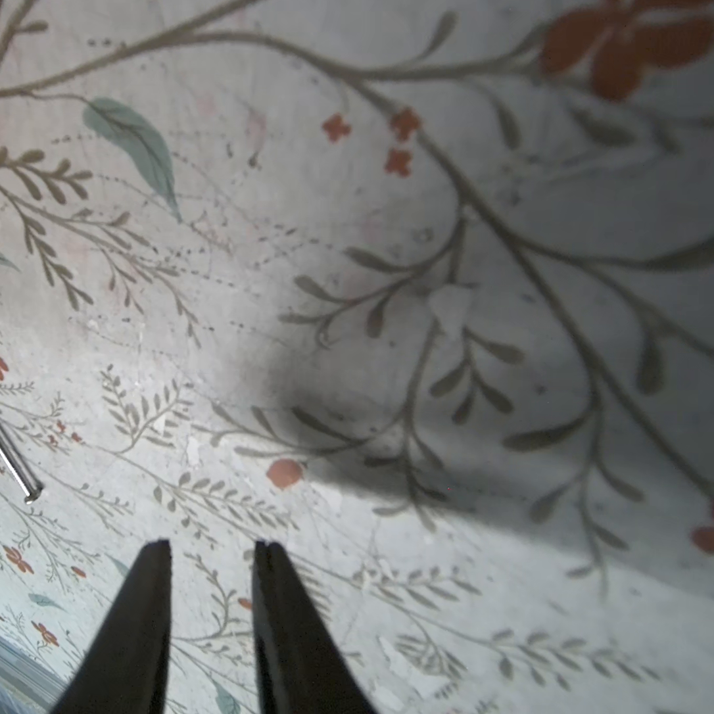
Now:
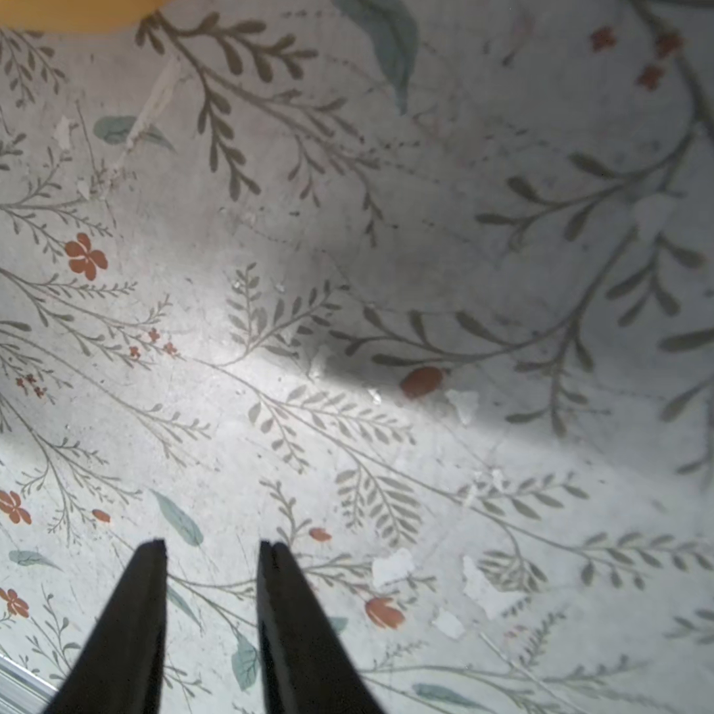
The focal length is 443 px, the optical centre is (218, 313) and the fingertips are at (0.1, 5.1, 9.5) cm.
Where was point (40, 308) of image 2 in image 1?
out of view
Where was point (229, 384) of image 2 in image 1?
[130, 468]
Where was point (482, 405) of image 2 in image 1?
[346, 497]
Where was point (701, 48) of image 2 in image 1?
[442, 125]
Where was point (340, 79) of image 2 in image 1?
[118, 195]
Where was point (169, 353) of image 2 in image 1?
[77, 441]
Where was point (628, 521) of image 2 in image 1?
[530, 620]
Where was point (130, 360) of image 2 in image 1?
[52, 446]
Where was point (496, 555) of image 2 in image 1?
[409, 640]
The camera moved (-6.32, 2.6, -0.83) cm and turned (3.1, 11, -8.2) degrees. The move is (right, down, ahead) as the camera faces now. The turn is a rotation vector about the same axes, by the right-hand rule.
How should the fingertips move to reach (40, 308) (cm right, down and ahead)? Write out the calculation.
In image 1: out of view, so can't triangulate
Depth ≈ 15.2 cm
Right of the camera = (x − centre x) × depth / focal length = (40 − 218) × 15.2 / 443 = -6.1 cm
Down from the camera = (y − centre y) × depth / focal length = (308 − 313) × 15.2 / 443 = -0.2 cm
Offset = (right, down, depth) − fingertips = (-6.1, -0.2, 15.2) − (0.1, 5.1, 9.5) = (-6.2, -5.3, 5.7) cm
Is that point where the fingertips would close? no
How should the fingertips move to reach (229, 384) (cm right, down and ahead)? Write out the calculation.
In image 1: (130, 468)
Lens distortion: small
Corrected for the turn = (130, 468) rotated by (-3.1, -11, 8.2) degrees = (9, 485)
Shift in x = 9 − 229 = -220 px
Pixels from centre = 9 − 218 = -209 px
Depth = (focal length × move right − pixels from centre × move ahead) / shift = (443 × (-6.32) − (-209) × (-0.83)) / (-220) = (-2799.76 − 173.47) / (-220) = -2973.23 / (-220) = 13.5 cm
Right of the camera ≈ 0.3 cm
Down from the camera ≈ 2.0 cm
Offset = (right, down, depth) − fingertips = (0.3, 2.0, 13.5) − (0.1, 5.1, 9.5) = (0.2, -3.1, 4.0) cm
Is that point where the fingertips would close? no
